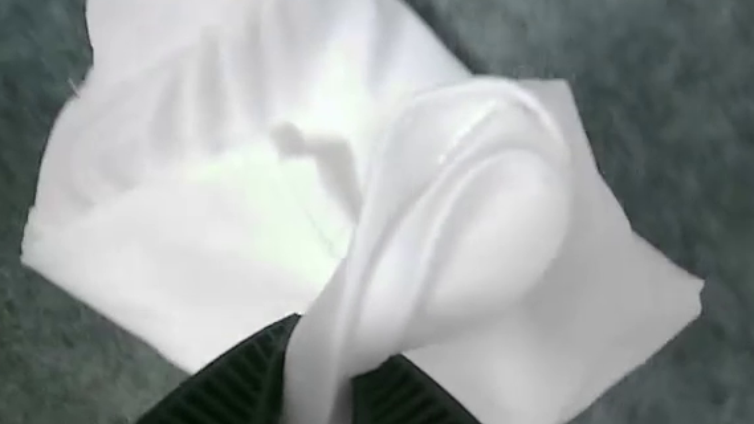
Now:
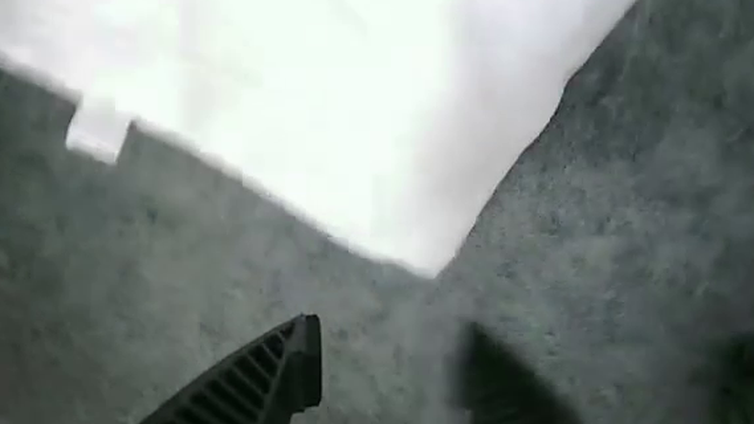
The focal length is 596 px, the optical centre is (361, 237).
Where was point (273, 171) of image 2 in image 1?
hidden
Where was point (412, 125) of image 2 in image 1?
hidden
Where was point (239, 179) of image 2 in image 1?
hidden
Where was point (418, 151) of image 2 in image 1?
hidden
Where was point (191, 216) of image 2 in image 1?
out of view
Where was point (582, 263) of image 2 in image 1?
out of view
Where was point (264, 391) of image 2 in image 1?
on the gripper
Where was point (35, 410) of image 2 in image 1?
out of view
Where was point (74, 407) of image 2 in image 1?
out of view
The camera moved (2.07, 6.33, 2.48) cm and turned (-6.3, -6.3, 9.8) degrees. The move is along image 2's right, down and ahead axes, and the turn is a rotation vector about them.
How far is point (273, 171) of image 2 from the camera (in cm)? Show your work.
Match in image 1: hidden, so can't triangulate
Estimated depth ≈ 20.3 cm
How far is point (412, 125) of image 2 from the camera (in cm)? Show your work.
Match in image 1: hidden, so can't triangulate
Estimated depth ≈ 19.5 cm
